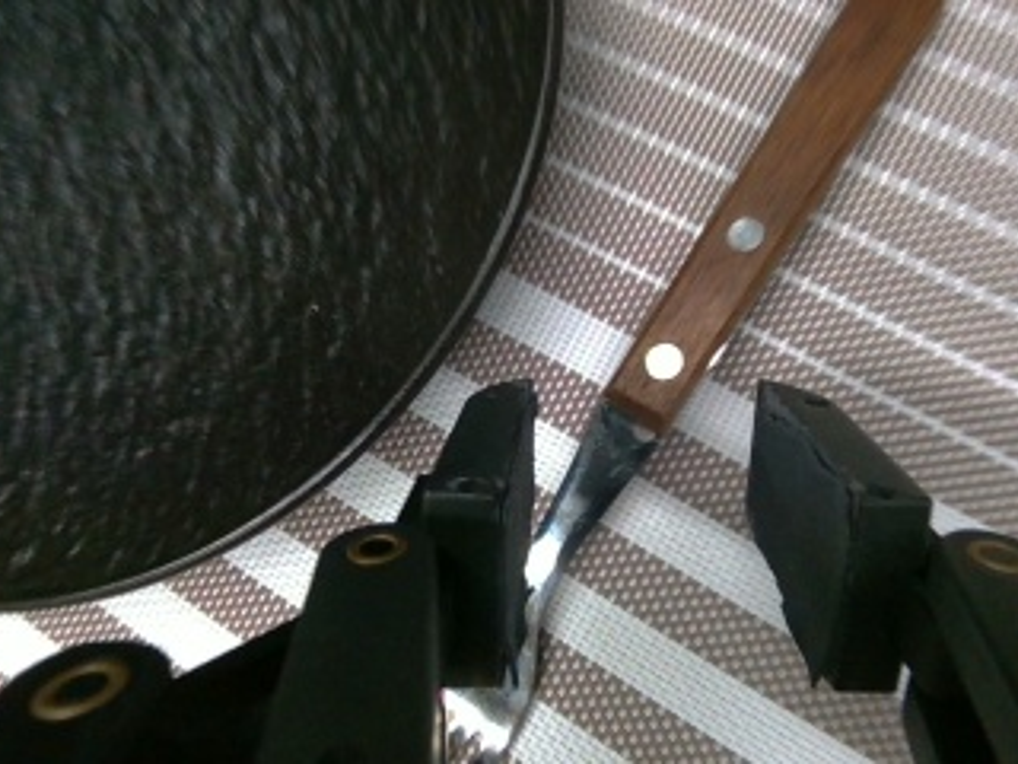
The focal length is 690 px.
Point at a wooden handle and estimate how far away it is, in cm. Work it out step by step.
Location: (768, 176)
Edges: (737, 177), (807, 221)
Span in pixels = sqrt((807 - 737)^2 + (221 - 177)^2) = 83 px
Physical span: about 1.5 cm
Depth = focal length * physical span / span in pixels = 690 * 1.5 / 83 = 12.5 cm
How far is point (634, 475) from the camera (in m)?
0.134
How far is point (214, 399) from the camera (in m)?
0.133
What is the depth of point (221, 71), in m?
0.148
